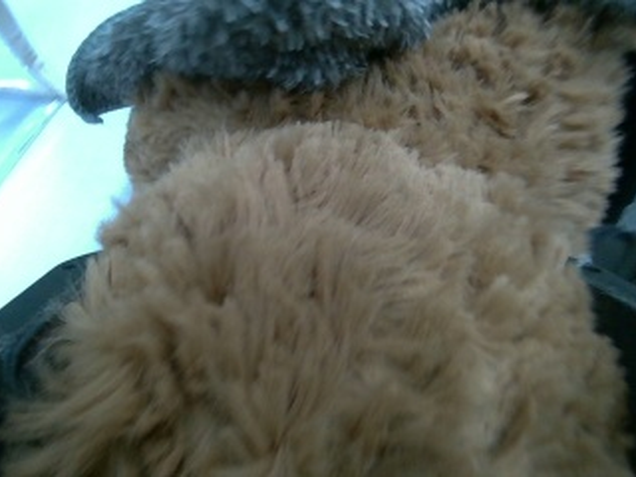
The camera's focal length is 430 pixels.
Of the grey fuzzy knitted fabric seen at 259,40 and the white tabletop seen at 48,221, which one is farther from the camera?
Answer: I'd go with the white tabletop.
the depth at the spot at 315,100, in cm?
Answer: The camera is 8.9 centimeters from the spot at 315,100.
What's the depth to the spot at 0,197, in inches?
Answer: About 8.6 inches from the camera.
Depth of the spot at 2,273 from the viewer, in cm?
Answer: It's about 19.4 centimeters away.
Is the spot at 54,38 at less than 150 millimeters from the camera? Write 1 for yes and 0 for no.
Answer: 0
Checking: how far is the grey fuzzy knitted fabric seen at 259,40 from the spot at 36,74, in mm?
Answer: Around 242 millimeters.
